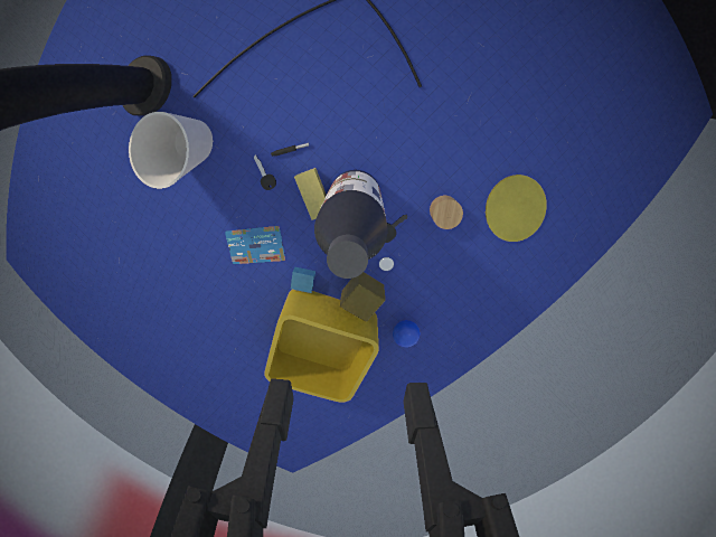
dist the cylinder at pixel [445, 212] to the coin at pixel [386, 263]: 11.4 centimeters
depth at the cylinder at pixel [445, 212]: 38.9 centimeters
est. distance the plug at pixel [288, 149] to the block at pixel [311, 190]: 6.2 centimeters
